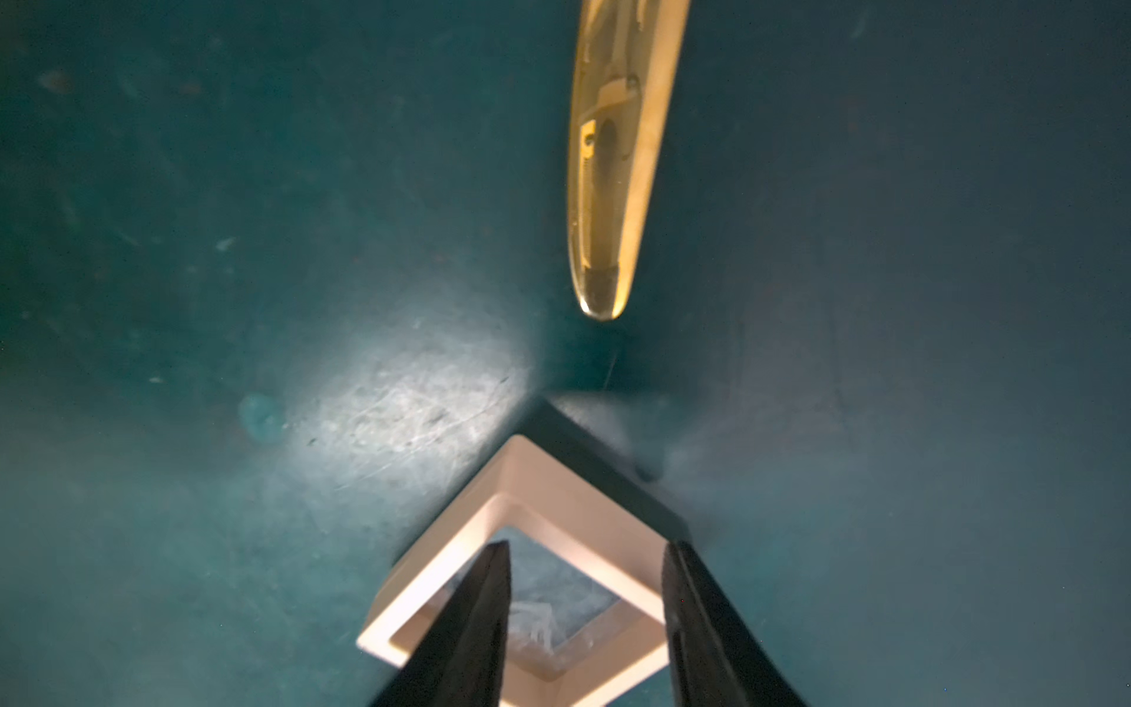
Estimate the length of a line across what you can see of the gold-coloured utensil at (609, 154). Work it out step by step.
Physical size ≈ 1.7 cm
Edges: (568, 147), (657, 162)
Apparent size = √((657 - 568)² + (162 - 147)²) = 90 px
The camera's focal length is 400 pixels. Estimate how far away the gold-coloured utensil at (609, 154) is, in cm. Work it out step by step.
Depth = focal length · physical size / apparent size = 400 · 1.7 / 90 = 7.6 cm
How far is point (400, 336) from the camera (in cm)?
9.6
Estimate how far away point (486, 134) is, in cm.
7.9
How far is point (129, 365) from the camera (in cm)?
10.1
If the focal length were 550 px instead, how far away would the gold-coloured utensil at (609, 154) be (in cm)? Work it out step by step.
Depth = focal length · physical size / apparent size = 550 · 1.7 / 90 = 10.4 cm
